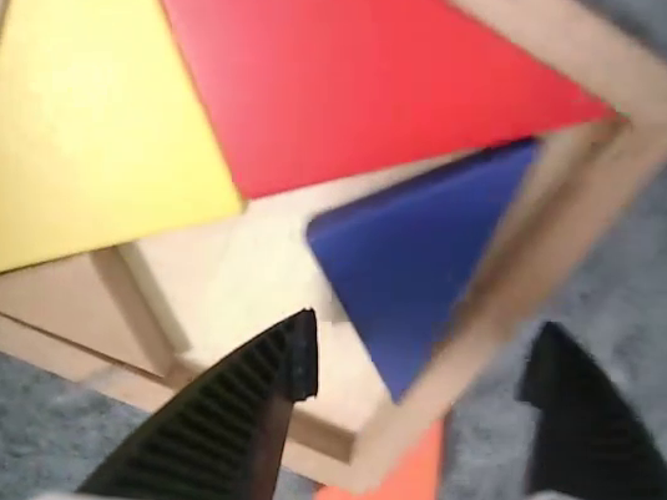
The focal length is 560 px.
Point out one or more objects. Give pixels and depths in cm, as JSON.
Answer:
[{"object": "blue triangle", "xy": [420, 256], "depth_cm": 11.5}, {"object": "red triangle", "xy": [352, 81], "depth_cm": 10.0}]

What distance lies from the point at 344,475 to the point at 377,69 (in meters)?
0.108

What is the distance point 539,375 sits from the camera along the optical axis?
106mm

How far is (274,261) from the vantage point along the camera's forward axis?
0.127 metres

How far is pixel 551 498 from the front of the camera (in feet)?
0.239

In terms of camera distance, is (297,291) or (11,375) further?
(11,375)

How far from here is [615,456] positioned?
0.083m

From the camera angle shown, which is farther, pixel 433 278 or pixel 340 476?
pixel 340 476

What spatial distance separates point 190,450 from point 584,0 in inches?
3.96

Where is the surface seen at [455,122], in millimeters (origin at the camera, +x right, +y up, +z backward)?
(22, 23, -102)

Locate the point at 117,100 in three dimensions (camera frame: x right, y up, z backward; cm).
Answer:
(-3.9, 2.7, -10.4)

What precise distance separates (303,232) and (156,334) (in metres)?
0.046

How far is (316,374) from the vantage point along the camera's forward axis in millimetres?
117

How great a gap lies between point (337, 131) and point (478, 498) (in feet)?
0.405

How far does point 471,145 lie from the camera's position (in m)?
0.103

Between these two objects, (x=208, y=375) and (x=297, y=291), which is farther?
(x=297, y=291)

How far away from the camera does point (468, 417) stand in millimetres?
151

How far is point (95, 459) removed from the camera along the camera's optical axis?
171 millimetres
